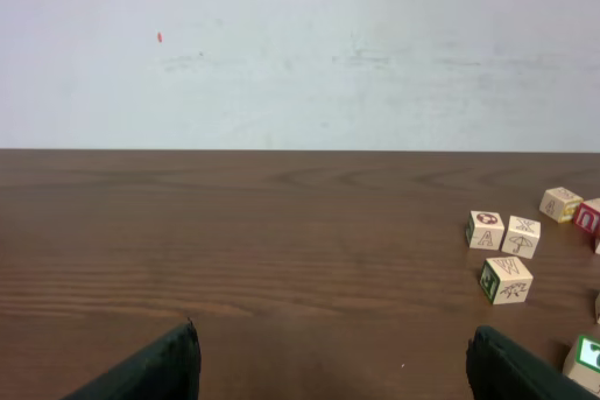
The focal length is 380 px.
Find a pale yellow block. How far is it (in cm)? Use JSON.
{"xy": [524, 229], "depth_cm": 38.0}
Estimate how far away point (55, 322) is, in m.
0.31
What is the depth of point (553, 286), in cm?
35.8
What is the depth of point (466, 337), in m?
0.31
